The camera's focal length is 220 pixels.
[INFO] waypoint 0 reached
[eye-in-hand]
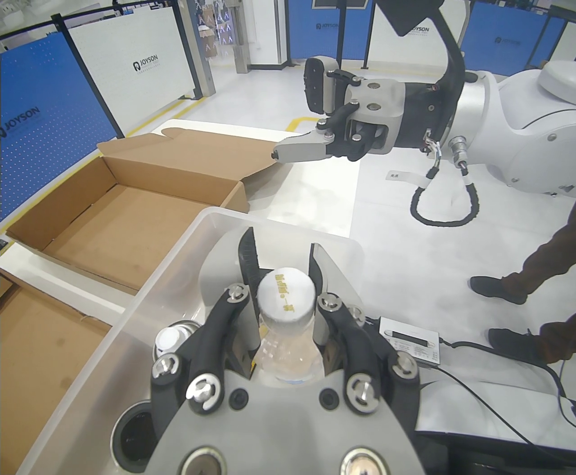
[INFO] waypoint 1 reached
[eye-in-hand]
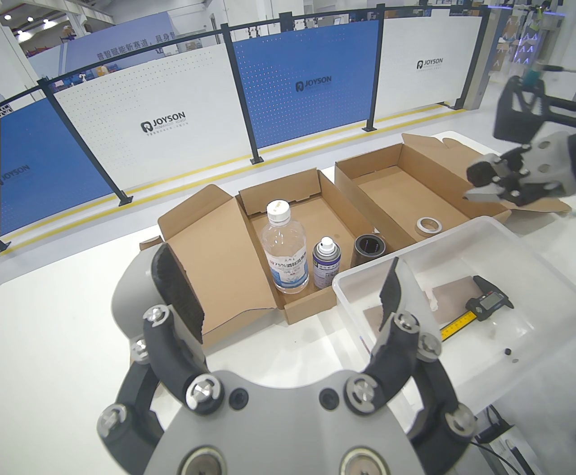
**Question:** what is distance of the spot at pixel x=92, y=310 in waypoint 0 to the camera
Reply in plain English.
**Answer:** The spot at pixel x=92, y=310 in waypoint 0 appears at a camera distance of 28.9 cm.

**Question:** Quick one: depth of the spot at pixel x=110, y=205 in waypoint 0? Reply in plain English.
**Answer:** Along the camera's viewing axis, the spot at pixel x=110, y=205 in waypoint 0 is 41.6 cm out.

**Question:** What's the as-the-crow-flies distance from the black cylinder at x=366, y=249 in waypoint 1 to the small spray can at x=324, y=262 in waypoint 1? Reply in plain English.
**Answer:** The 3D distance between the black cylinder at x=366, y=249 in waypoint 1 and the small spray can at x=324, y=262 in waypoint 1 comes to 9.5 cm.

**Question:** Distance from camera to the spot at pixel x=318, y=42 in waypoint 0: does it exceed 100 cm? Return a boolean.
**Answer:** true

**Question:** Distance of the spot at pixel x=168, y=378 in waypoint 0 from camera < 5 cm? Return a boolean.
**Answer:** false

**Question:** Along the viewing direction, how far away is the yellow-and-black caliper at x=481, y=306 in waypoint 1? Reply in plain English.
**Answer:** The distance between the lens and the yellow-and-black caliper at x=481, y=306 in waypoint 1 is 32.5 cm.

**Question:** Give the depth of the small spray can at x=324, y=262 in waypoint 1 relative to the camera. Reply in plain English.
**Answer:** The distance between the lens and the small spray can at x=324, y=262 in waypoint 1 is 33.5 cm.

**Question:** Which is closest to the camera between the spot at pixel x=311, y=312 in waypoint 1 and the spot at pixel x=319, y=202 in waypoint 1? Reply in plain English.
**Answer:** Between the spot at pixel x=319, y=202 in waypoint 1 and the spot at pixel x=311, y=312 in waypoint 1, the nearer to the camera turns out to be the spot at pixel x=311, y=312 in waypoint 1.

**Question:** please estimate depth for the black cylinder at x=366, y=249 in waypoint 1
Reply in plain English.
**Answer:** Seen from the camera, the black cylinder at x=366, y=249 in waypoint 1 lies at a depth of 37.8 cm.

